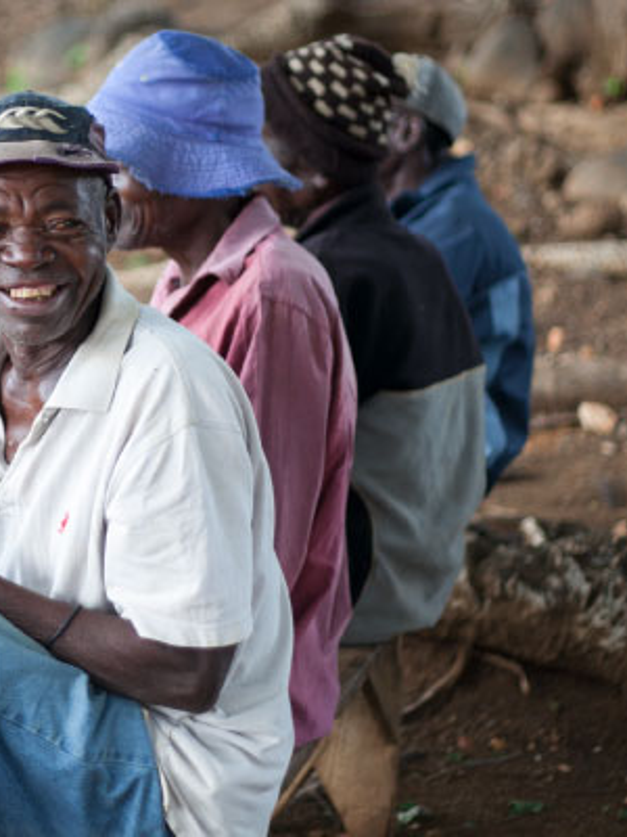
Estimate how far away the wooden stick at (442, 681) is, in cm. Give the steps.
Edge pixels: (473, 647), (407, 718)
Physical size ≈ 27.4 cm
Size in the image = √((473 - 407)² + (718 - 647)²) = 97 px
Focal length ≈ 1360 px
Depth = focal length × physical size / size in the image = 1360 × 27.4 / 97 = 384.2 cm
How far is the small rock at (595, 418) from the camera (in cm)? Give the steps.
Edge pixels: (576, 418), (619, 418)
Physical size ≈ 15.8 cm
Size in the image = 619 - 576 = 43 px
Depth = focal length × physical size / size in the image = 1360 × 15.8 / 43 = 499.7 cm
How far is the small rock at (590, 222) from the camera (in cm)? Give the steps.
Edge pixels: (557, 221), (622, 218)
Physical size ≈ 33.3 cm
Size in the image = √((622 - 557)² + (221 - 218)²) = 65 px
Depth = focal length × physical size / size in the image = 1360 × 33.3 / 65 = 696.7 cm
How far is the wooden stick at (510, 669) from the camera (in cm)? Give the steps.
Edge pixels: (482, 653), (529, 694)
Physical size ≈ 17.7 cm
Size in the image = √((529 - 482)² + (694 - 653)²) = 62 px
Depth = focal length × physical size / size in the image = 1360 × 17.7 / 62 = 388.3 cm
